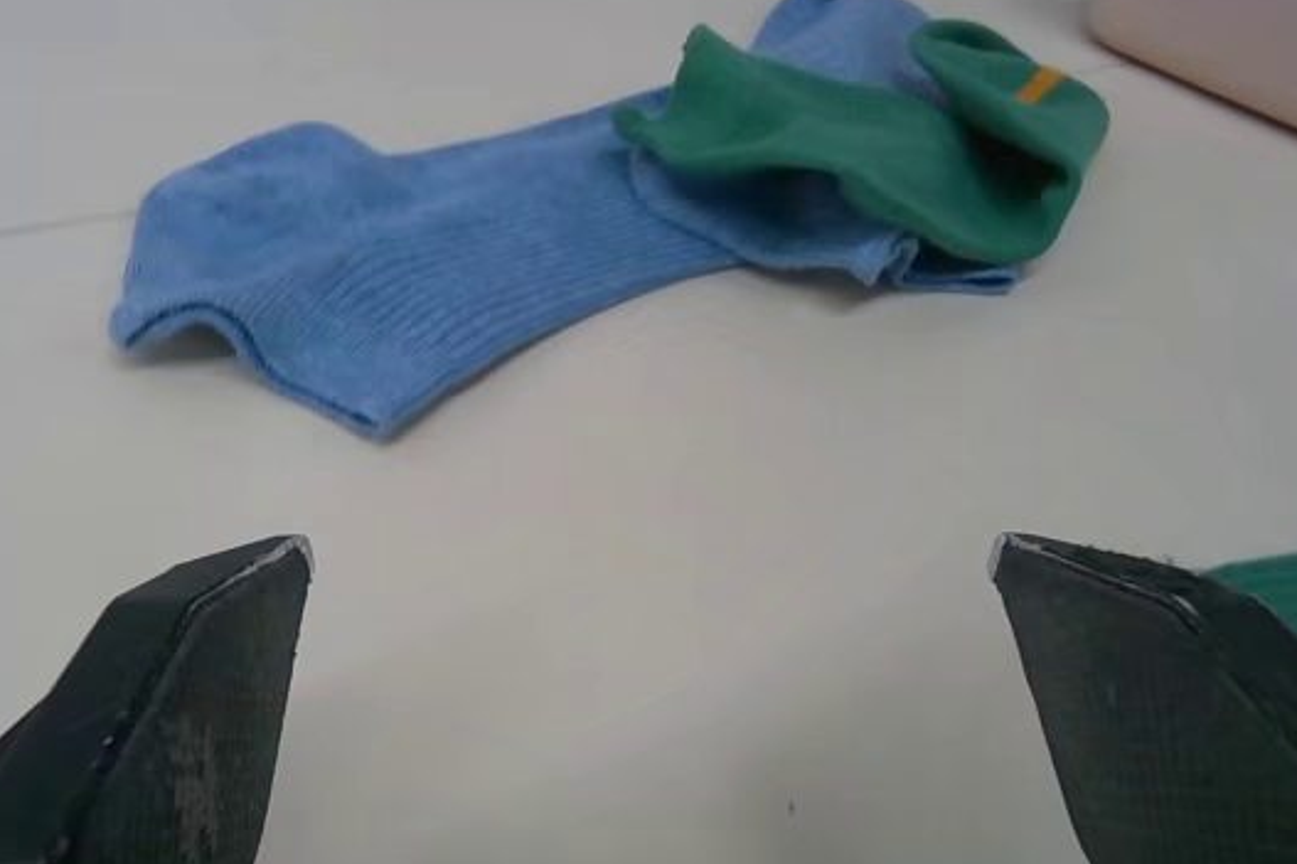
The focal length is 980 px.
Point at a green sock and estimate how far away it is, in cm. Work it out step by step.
Position in the image: (980, 178)
Edges: (684, 53), (1081, 176)
Size in the image = √((1081 − 684)² + (176 − 53)²) = 416 px
Physical size ≈ 10.6 cm
Depth = focal length × physical size / size in the image = 980 × 10.6 / 416 = 25.0 cm
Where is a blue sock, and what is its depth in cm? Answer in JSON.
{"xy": [363, 276], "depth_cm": 19.6}
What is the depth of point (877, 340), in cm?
21.8
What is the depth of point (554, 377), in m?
0.195
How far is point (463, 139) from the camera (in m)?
0.264
